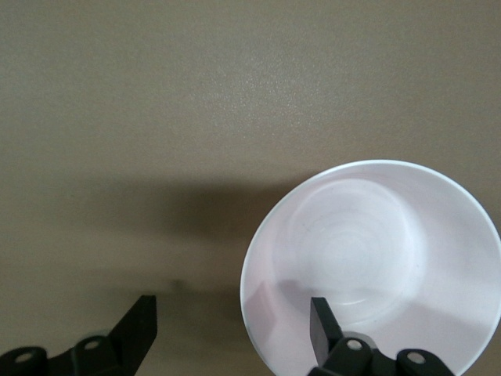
fingertips to the white bowl at (385, 238) under 5 cm? (Y/N)
N
